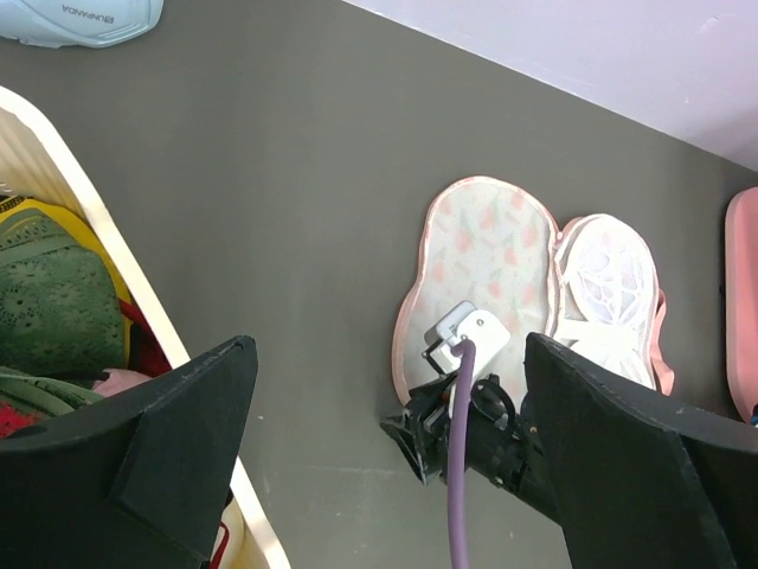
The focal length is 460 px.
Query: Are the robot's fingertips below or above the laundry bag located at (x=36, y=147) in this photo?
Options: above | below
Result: below
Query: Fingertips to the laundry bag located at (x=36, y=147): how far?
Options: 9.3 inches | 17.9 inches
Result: 9.3 inches
